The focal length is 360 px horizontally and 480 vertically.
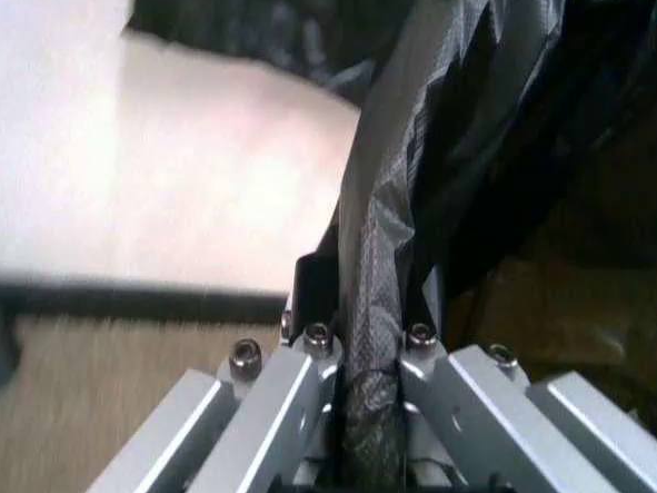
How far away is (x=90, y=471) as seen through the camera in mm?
340

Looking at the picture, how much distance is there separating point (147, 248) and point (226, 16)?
0.235 metres

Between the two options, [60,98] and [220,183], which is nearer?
[60,98]

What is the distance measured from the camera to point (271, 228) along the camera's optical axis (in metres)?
0.456

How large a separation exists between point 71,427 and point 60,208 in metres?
0.163

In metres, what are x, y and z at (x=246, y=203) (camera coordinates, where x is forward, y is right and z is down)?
(0.417, -0.095, -0.038)

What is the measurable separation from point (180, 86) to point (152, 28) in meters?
0.085

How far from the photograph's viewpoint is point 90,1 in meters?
0.257

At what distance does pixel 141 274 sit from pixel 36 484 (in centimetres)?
17.7

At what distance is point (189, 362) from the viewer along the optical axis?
1.483 ft

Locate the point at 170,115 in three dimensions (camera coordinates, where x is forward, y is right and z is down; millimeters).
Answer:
(325, -144, -90)

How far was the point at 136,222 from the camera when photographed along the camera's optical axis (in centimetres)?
37.8

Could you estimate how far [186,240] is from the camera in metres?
0.417

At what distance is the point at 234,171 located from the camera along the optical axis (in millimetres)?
386

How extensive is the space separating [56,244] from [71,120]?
0.115m

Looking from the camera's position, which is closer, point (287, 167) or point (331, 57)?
point (331, 57)

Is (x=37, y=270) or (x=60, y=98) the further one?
(x=37, y=270)

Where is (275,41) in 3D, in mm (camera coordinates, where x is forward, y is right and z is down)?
(293, -43, -125)

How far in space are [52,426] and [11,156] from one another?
194mm

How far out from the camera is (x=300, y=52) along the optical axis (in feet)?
1.020

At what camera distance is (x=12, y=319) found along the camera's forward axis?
0.356 m
